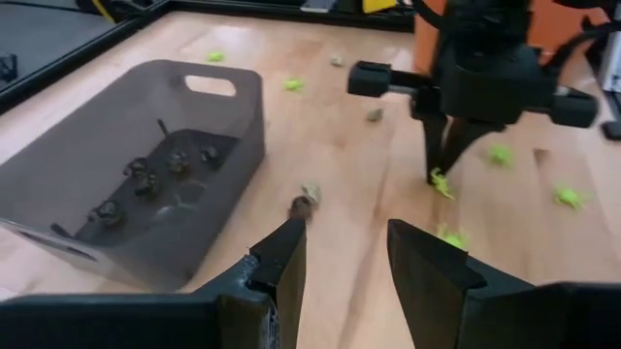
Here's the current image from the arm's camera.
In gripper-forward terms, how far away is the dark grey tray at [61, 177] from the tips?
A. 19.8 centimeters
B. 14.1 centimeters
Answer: B
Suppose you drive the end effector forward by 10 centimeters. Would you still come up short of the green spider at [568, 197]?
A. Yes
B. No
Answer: A
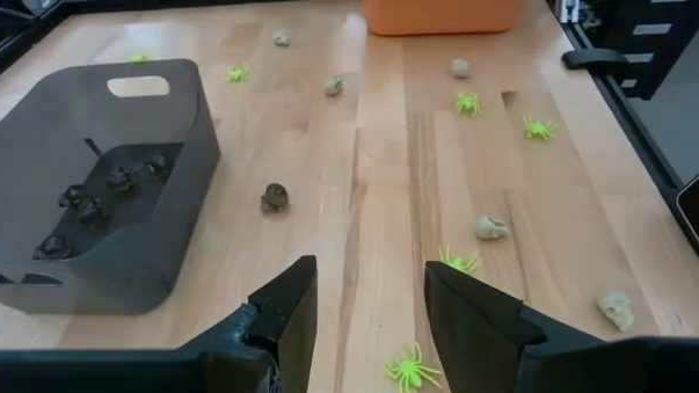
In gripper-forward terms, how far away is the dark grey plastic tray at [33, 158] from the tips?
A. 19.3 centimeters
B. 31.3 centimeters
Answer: A
